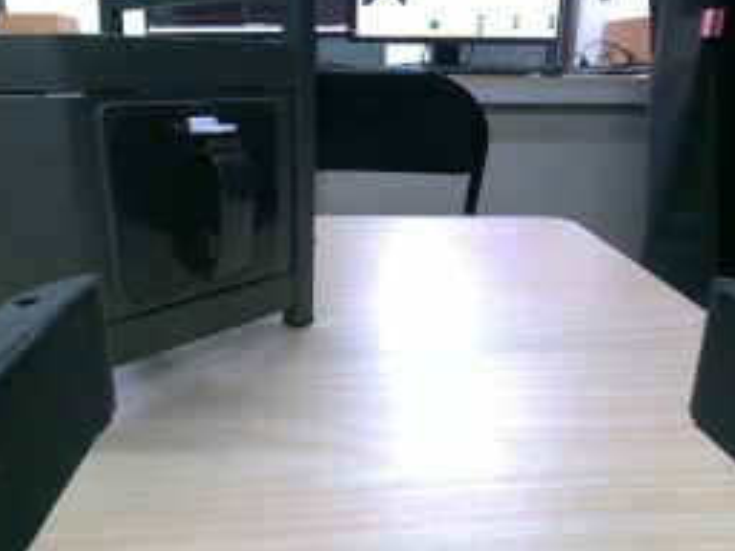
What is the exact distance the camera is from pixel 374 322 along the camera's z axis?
9.35 inches

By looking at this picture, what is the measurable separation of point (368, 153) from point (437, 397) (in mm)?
772

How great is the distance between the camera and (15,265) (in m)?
0.153

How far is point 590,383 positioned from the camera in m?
0.194

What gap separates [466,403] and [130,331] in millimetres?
96

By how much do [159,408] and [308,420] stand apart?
0.138 ft

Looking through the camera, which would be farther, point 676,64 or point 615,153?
point 615,153

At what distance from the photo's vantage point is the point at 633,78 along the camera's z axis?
155.5cm

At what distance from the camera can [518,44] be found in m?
1.800

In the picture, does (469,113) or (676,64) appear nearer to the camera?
(469,113)

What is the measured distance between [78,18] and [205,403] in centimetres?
412.0

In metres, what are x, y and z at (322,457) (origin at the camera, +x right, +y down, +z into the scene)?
(-0.011, 0.044, 0.151)

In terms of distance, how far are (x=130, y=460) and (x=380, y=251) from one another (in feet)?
0.689

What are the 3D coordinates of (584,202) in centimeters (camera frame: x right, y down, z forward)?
(56.9, -19.4, 166.4)

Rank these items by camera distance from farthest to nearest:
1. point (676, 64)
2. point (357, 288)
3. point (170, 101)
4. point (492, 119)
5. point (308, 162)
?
1. point (492, 119)
2. point (676, 64)
3. point (357, 288)
4. point (308, 162)
5. point (170, 101)

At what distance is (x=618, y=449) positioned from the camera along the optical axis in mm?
159

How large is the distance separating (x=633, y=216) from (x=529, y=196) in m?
0.277

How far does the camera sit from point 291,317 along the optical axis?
0.225 m

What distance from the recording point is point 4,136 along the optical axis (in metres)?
0.143

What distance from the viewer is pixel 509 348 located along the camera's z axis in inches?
8.55

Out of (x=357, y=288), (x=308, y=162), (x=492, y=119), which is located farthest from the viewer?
(x=492, y=119)

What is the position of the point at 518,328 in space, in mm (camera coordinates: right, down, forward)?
(56, 20, 235)
